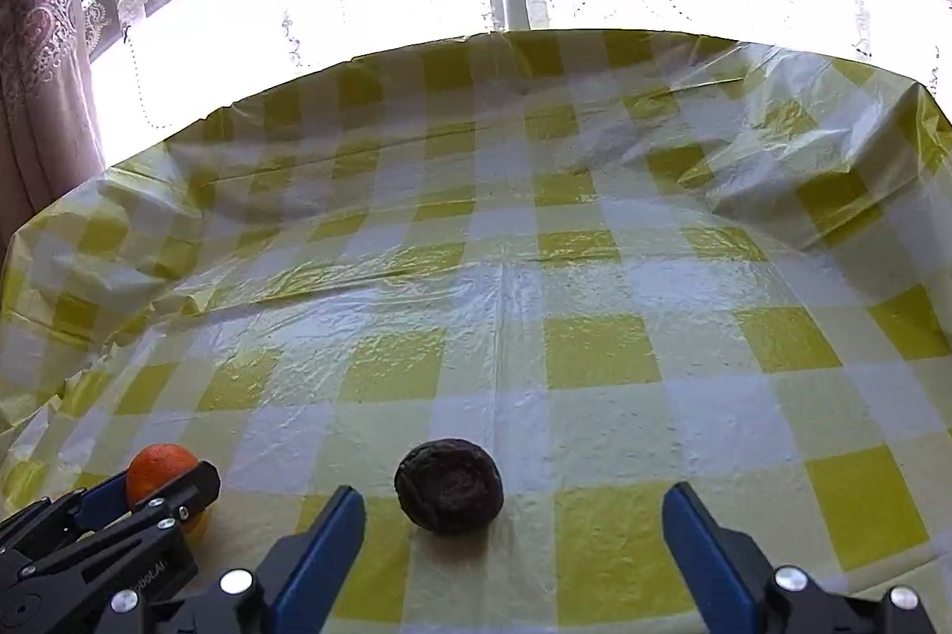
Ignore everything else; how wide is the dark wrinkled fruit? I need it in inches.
1.5 inches
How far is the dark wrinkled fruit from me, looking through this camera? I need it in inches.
The camera is 6.1 inches from the dark wrinkled fruit.
